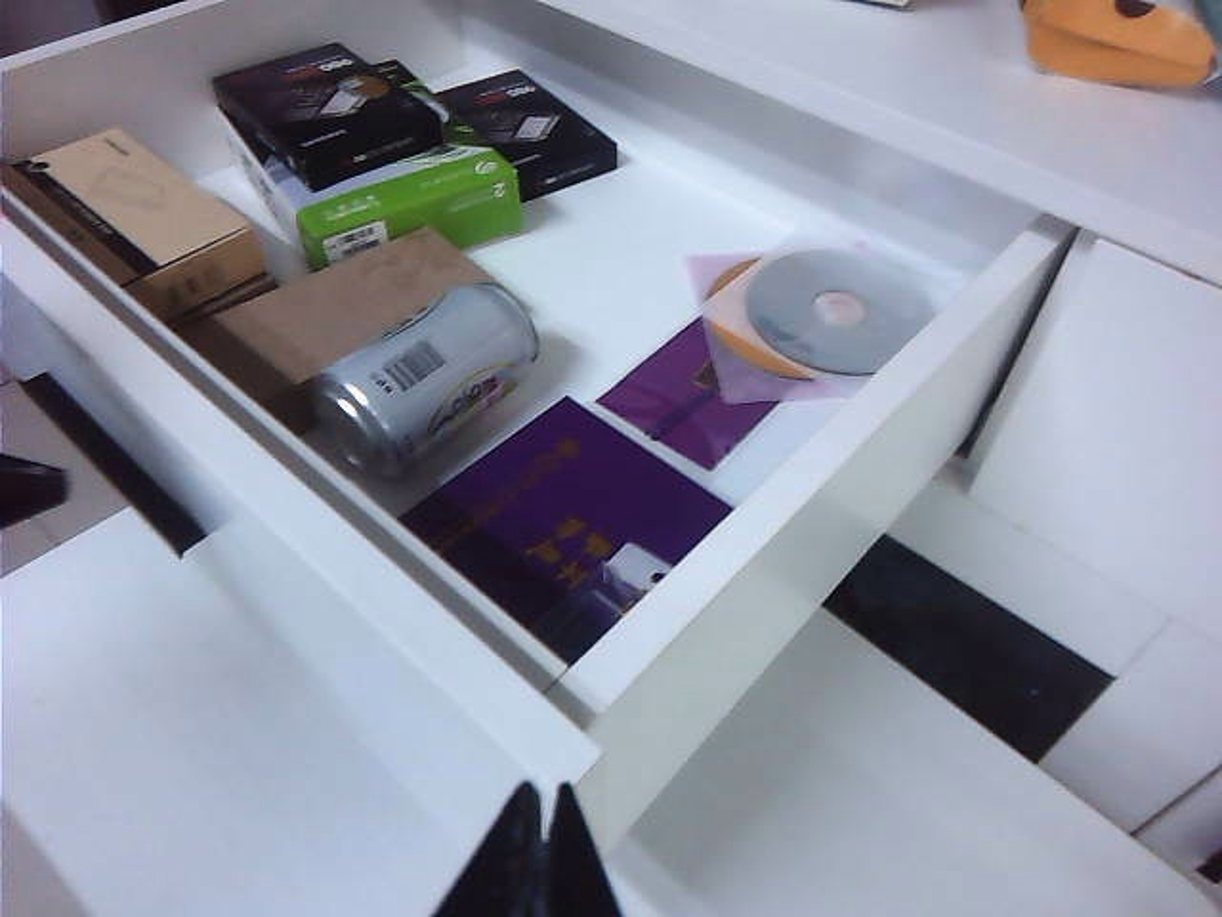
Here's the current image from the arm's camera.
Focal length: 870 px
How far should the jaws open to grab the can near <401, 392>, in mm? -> 59 mm wide.
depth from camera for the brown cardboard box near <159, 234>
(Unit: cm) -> 49.8 cm.
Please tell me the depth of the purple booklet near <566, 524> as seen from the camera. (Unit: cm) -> I'd estimate 43.2 cm.
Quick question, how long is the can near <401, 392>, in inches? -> Probably 5.0 in.
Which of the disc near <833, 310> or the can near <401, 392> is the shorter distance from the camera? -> The can sits closer.
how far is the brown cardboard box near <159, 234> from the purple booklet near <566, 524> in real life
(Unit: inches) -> Straight line: 11.5 in.
